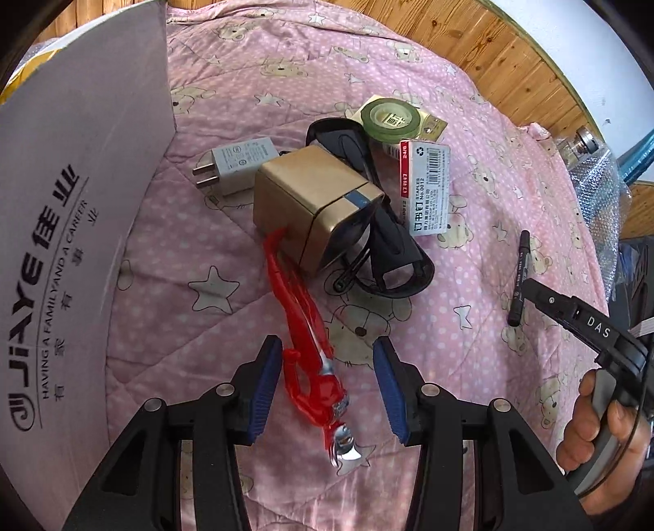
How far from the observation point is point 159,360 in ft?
0.365

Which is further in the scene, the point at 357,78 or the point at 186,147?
the point at 357,78

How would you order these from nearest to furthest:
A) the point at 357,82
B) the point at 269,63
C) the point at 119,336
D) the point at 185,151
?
the point at 119,336 < the point at 185,151 < the point at 269,63 < the point at 357,82

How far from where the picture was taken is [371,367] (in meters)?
0.145

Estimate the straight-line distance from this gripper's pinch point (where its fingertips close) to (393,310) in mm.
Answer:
54

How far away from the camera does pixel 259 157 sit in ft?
0.480

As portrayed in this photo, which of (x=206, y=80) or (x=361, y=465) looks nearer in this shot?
(x=361, y=465)

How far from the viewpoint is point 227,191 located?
0.486ft

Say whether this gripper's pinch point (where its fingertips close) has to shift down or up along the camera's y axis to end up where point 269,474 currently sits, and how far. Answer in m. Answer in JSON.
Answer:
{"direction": "down", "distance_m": 0.078}

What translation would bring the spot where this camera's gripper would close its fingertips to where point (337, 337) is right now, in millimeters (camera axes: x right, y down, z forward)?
(6, 1, 15)

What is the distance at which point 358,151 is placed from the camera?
0.165 metres

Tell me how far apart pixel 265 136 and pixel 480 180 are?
0.244 m

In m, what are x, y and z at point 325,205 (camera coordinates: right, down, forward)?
(-0.001, -0.032, 0.110)

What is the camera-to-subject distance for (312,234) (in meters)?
0.117

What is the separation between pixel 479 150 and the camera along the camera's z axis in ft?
0.911

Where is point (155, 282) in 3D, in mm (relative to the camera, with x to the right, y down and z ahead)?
(-100, 3, 122)

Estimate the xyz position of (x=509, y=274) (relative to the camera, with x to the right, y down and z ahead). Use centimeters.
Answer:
(18.8, -0.2, 20.9)

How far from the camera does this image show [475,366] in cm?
16.6

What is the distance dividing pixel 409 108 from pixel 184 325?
0.740ft

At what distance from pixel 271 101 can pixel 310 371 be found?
0.229 metres

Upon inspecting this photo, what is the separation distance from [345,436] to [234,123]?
23.5 centimetres

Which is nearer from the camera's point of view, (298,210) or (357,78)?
(298,210)

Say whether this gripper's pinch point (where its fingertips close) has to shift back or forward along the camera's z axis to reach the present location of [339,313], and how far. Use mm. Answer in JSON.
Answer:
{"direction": "forward", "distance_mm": 20}

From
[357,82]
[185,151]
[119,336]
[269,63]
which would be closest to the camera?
[119,336]

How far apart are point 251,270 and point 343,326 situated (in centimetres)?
6.4

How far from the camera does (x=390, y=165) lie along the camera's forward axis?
0.668ft
